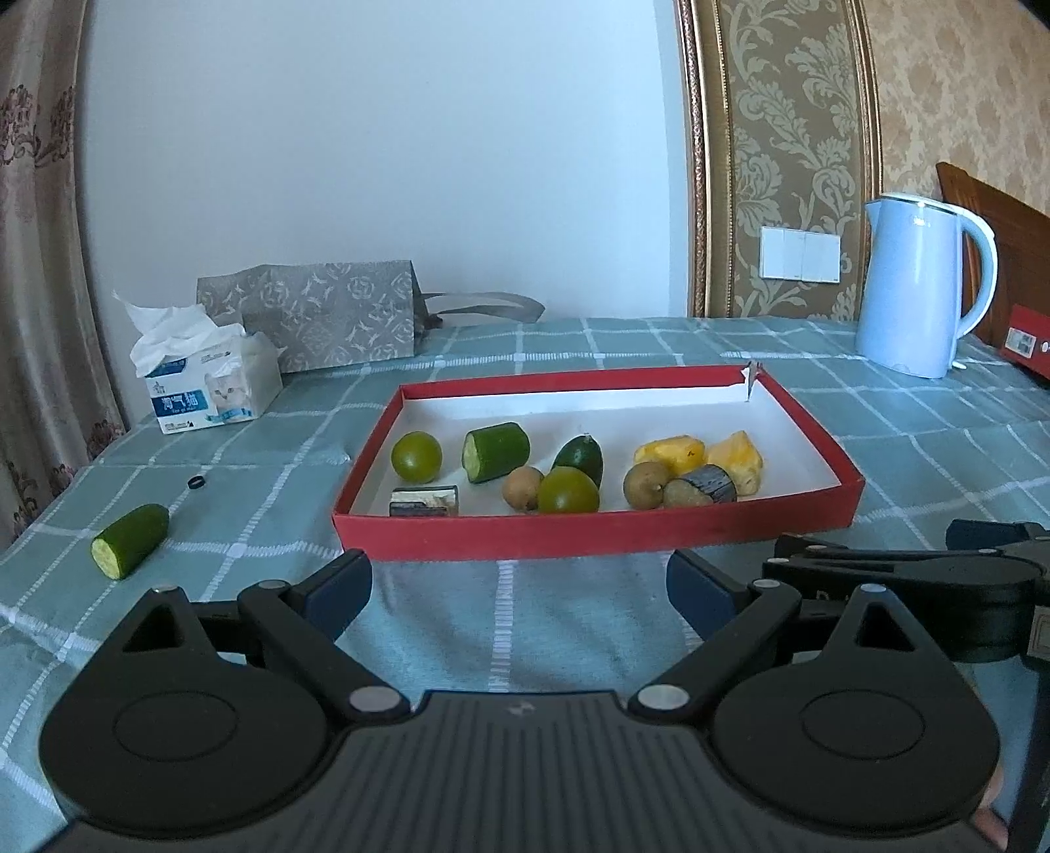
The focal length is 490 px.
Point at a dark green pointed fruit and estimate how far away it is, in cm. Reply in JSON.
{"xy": [581, 460], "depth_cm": 29.6}
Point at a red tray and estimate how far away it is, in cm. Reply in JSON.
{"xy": [590, 534], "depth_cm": 25.2}
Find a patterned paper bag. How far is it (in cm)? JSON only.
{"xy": [314, 315], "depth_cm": 54.1}
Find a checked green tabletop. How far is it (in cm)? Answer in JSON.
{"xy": [657, 342], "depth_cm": 59.8}
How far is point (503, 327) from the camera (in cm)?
67.7
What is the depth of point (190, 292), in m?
0.810
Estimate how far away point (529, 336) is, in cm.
63.0
